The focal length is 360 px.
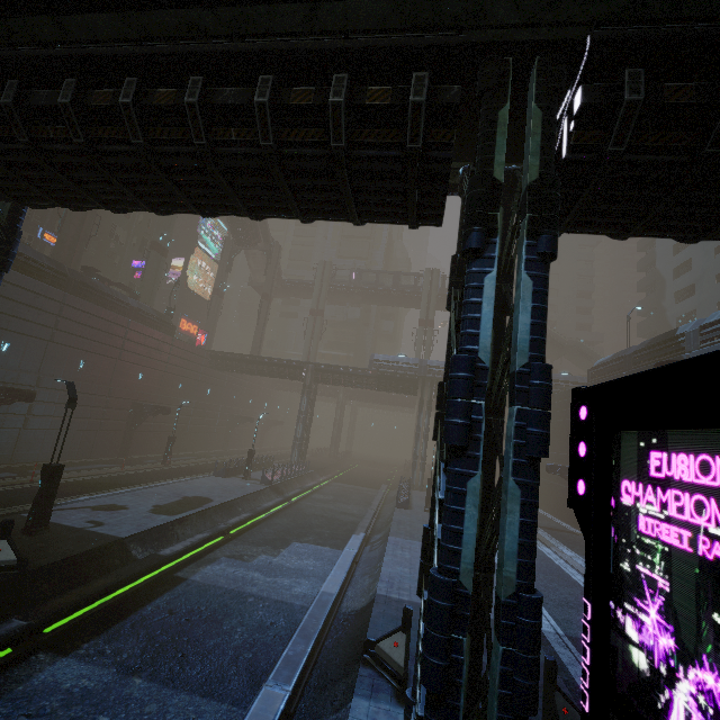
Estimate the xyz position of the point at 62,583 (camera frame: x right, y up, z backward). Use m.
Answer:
(-9.34, -7.01, -11.30)

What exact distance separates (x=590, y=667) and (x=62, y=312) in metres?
32.7

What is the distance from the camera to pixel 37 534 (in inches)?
512

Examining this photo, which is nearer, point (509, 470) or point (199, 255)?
point (509, 470)

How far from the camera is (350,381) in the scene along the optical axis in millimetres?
41156

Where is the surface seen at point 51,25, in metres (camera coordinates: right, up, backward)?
(-5.91, 6.41, -6.89)

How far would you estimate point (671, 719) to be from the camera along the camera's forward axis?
1.95 metres

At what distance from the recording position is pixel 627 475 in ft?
8.46

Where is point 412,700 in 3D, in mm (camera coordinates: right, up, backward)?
(968, -6296, -6660)

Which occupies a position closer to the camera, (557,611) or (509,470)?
(509,470)

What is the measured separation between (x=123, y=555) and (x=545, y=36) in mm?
19258

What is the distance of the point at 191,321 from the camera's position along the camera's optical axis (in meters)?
56.1

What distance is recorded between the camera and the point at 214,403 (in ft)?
154

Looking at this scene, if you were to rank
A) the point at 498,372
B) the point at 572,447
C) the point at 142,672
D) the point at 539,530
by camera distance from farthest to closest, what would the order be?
the point at 539,530 > the point at 142,672 > the point at 498,372 > the point at 572,447

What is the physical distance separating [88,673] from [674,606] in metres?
12.1

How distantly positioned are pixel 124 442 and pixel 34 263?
52.3ft

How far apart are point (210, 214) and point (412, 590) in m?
14.0

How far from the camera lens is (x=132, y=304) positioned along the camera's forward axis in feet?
107

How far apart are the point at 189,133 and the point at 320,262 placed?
50.7m

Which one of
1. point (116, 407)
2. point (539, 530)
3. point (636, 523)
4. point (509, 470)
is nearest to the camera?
point (636, 523)

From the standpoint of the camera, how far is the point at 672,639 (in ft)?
6.56

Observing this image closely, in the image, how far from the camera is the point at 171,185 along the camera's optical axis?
791 cm

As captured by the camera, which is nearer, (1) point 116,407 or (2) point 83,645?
(2) point 83,645
